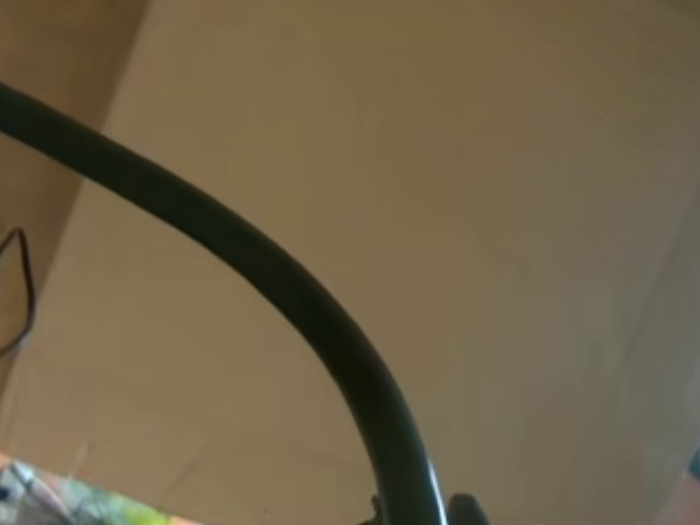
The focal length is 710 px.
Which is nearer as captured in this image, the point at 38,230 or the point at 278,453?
the point at 38,230

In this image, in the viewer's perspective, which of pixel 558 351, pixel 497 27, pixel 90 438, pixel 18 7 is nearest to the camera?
pixel 18 7

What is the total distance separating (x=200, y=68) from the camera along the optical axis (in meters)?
0.799

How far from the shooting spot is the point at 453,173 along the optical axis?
0.787 metres

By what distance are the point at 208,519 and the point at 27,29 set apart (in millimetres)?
577

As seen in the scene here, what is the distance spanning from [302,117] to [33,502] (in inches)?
81.27

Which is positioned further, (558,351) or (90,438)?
(90,438)

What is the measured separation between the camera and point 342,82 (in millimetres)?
785

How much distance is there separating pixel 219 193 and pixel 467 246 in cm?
28.3

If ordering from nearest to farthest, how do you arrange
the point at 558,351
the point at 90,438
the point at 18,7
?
the point at 18,7
the point at 558,351
the point at 90,438

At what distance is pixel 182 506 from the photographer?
88.1 centimetres

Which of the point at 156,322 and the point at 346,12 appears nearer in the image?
the point at 346,12

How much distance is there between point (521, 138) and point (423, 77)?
0.127 m

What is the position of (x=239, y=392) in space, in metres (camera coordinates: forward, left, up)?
(0.851, 0.126, -0.153)

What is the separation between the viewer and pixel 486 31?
0.761 m

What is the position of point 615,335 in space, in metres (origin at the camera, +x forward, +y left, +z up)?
(0.801, -0.313, -0.086)

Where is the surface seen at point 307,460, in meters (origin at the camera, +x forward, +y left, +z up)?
(0.858, 0.048, -0.237)

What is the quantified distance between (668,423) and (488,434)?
0.219m

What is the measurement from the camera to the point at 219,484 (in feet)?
2.863

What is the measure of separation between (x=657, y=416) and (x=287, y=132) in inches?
21.57

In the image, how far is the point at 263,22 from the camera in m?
0.785

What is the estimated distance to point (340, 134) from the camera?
793 millimetres

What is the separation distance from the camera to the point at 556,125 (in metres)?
0.768
